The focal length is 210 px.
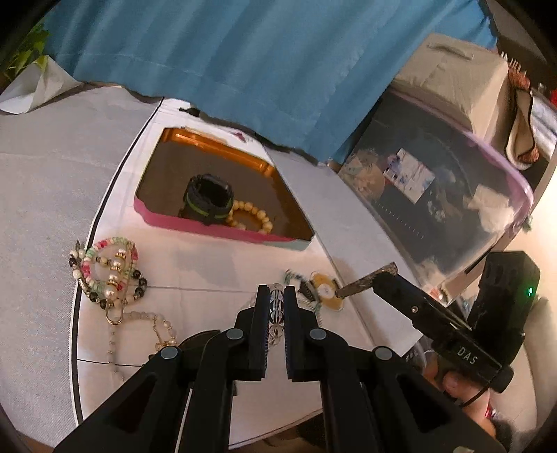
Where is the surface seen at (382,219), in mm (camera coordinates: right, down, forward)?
(342, -56, 637)

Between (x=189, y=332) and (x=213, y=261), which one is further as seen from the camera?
(x=213, y=261)

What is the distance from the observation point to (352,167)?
76.2cm

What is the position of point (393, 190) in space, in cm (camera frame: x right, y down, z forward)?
(37.0, -14.6, 59.8)

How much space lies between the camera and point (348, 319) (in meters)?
0.26

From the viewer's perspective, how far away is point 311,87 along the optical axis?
18.76 inches

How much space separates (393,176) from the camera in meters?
0.60

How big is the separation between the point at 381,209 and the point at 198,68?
2.307ft

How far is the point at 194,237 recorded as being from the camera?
0.715 feet

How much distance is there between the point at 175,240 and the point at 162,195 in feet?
0.24

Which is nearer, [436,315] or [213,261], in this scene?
[436,315]

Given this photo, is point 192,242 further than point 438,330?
Yes

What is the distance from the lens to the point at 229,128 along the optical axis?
0.56m

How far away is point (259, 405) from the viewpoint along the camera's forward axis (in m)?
0.13

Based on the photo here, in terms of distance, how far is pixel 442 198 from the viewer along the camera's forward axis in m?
0.46

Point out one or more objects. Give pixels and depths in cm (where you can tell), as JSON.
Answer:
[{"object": "copper tray", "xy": [222, 160], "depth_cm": 38.9}, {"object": "amber bead bracelet", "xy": [248, 218]}, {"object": "clear storage bin", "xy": [445, 195]}, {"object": "black watch", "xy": [208, 200], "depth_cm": 21.1}, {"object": "blue curtain", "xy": [226, 63], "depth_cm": 40.4}]

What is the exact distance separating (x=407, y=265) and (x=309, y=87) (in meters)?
0.57

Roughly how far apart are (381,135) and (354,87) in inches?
7.69
